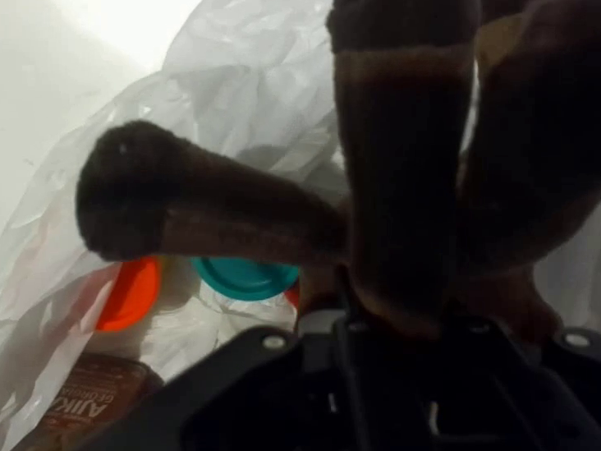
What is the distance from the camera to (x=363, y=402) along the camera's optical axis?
9.6cm

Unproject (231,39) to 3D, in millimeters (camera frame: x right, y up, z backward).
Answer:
(-29, 78, -250)

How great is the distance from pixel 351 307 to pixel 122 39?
0.209 metres

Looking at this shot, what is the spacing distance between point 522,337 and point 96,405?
211mm

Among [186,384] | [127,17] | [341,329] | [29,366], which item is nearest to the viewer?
[186,384]

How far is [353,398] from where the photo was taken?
9.7cm

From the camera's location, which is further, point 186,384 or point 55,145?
point 55,145

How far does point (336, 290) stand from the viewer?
6.27 inches

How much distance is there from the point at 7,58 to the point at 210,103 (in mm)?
137

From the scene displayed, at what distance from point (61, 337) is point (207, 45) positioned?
14.0 cm

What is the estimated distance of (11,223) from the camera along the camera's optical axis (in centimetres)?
29.8

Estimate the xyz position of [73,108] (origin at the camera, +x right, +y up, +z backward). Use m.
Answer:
(-0.114, 0.059, -0.298)

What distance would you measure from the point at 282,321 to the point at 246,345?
0.199 meters

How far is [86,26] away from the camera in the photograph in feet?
0.946

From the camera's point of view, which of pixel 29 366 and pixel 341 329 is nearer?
pixel 341 329

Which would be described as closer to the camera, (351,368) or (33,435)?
(351,368)

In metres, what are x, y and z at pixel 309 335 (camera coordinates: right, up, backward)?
(0.002, -0.024, -0.134)

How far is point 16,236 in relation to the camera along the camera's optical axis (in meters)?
0.300

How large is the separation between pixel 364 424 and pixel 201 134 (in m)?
0.153

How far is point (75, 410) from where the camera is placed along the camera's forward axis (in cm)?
27.6

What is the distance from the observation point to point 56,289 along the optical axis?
243 mm

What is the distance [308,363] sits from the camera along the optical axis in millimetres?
122

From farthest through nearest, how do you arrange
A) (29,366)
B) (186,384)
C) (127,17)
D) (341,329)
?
(127,17) → (29,366) → (341,329) → (186,384)
